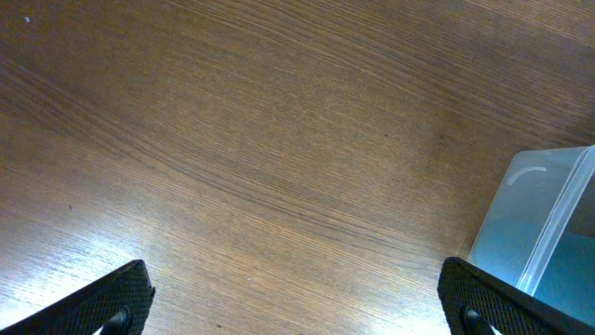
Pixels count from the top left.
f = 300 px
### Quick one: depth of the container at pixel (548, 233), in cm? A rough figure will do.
20 cm

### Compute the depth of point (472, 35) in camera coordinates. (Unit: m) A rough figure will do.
0.30 m

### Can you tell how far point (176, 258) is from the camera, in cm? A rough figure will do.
33 cm

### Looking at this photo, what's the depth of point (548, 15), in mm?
295 mm

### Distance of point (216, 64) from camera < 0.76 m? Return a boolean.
true

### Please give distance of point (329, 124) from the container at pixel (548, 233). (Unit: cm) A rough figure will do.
20 cm

